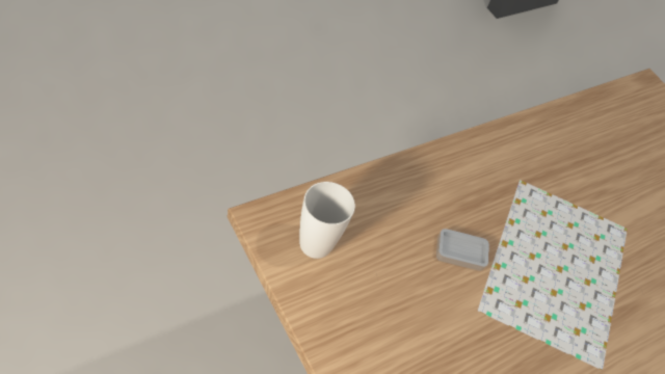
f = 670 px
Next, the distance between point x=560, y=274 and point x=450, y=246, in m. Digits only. 0.195
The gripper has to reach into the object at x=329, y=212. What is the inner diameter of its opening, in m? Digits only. 0.073
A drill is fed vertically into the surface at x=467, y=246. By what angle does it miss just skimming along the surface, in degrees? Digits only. 89
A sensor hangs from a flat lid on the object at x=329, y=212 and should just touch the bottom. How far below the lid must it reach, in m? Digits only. 0.111
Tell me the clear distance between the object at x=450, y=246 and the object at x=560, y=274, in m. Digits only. 0.011
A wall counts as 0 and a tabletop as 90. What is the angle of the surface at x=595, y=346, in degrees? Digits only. 90
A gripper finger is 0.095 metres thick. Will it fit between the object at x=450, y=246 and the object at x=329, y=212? yes
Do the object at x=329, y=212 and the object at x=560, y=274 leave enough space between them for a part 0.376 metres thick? no
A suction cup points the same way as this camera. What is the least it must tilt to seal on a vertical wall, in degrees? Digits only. 53
